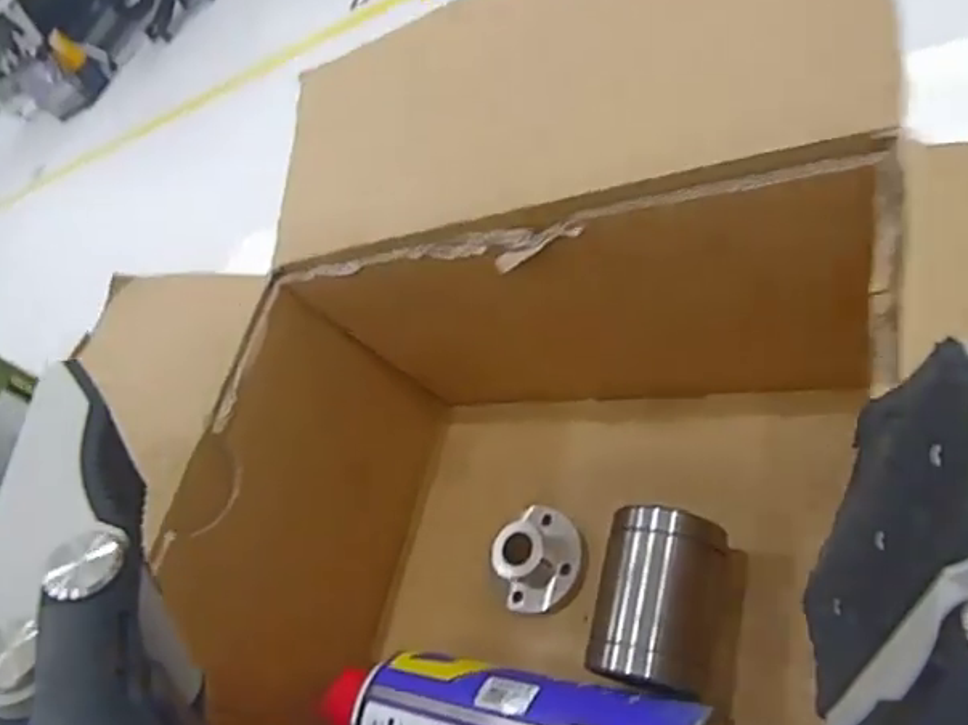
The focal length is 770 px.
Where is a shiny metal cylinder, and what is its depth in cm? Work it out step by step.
Position in the image: (662, 589)
Opposite edges: (597, 589), (728, 608)
Apparent span = √((728 − 597)² + (608 − 589)²) = 132 px
Physical span ≈ 5.7 cm
Distance = focal length × physical span ÷ apparent span = 770 × 5.7 ÷ 132 = 33.2 cm
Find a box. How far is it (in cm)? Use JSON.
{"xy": [612, 231], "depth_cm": 29.9}
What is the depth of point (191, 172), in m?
2.920
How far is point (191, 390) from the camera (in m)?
0.393
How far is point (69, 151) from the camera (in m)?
4.020
